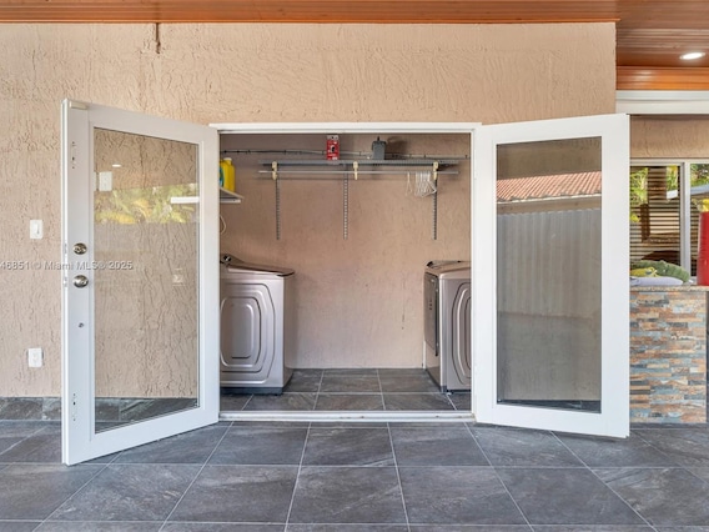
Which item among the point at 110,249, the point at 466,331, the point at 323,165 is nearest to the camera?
the point at 110,249

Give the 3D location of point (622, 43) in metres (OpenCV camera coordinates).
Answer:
(2.02, -1.68, 3.26)

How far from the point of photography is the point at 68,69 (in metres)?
3.05

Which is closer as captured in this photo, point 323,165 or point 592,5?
point 592,5

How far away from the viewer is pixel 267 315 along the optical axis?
357 centimetres

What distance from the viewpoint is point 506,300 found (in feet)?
9.30

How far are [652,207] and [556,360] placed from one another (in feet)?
9.08

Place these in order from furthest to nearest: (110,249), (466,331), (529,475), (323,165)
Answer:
1. (323,165)
2. (466,331)
3. (110,249)
4. (529,475)

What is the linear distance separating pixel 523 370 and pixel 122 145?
111 inches

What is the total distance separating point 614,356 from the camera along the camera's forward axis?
255 centimetres

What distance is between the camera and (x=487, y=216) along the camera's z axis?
9.23 feet

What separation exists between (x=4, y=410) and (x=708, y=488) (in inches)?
164

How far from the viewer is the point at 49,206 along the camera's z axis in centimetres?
306

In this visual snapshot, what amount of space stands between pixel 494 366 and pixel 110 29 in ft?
11.0

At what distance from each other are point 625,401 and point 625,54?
108 inches

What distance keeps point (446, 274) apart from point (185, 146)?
2.10 meters

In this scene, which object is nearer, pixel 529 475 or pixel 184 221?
pixel 529 475

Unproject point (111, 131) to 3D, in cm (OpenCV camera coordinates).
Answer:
(-137, -76, 256)

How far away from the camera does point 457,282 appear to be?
3532 mm

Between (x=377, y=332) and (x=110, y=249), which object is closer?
(x=110, y=249)

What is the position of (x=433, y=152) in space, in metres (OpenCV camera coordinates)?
(0.79, -1.12, 4.35)

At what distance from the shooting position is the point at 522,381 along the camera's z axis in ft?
9.26

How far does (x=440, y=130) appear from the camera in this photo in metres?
2.93
